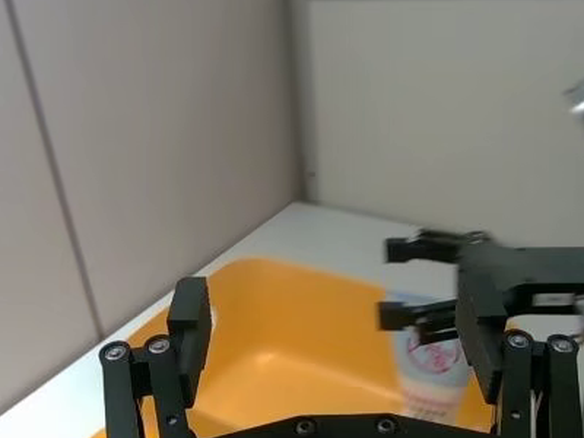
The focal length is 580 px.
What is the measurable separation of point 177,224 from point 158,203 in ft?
0.17

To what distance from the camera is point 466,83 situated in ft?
2.56

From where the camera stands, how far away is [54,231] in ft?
1.82

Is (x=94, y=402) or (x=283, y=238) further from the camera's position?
(x=283, y=238)

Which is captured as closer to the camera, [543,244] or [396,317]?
[396,317]

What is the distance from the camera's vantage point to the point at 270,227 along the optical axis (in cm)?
93.3

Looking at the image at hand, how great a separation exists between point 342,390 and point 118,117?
356 millimetres

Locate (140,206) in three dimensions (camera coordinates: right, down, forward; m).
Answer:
(-0.171, -0.014, 0.661)

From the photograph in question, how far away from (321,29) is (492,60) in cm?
26.0

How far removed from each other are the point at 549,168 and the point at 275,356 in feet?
1.49

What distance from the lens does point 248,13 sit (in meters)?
0.78

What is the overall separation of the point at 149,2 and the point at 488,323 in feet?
1.86

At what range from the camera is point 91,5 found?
554 millimetres

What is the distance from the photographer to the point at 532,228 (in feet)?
2.68

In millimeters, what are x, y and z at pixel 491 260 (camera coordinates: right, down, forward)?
(132, 28, 375)

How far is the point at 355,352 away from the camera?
54.8cm

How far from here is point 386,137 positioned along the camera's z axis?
2.906 ft

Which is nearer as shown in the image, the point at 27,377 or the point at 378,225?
the point at 27,377

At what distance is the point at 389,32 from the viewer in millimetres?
807

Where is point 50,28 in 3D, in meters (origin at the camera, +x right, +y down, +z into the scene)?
(-0.215, -0.170, 0.518)

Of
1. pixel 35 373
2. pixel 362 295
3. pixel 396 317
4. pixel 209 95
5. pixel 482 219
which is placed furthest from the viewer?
pixel 482 219

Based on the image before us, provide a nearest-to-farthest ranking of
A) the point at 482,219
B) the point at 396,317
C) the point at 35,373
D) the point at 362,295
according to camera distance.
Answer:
the point at 396,317 → the point at 362,295 → the point at 35,373 → the point at 482,219

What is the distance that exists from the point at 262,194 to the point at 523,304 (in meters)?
0.60
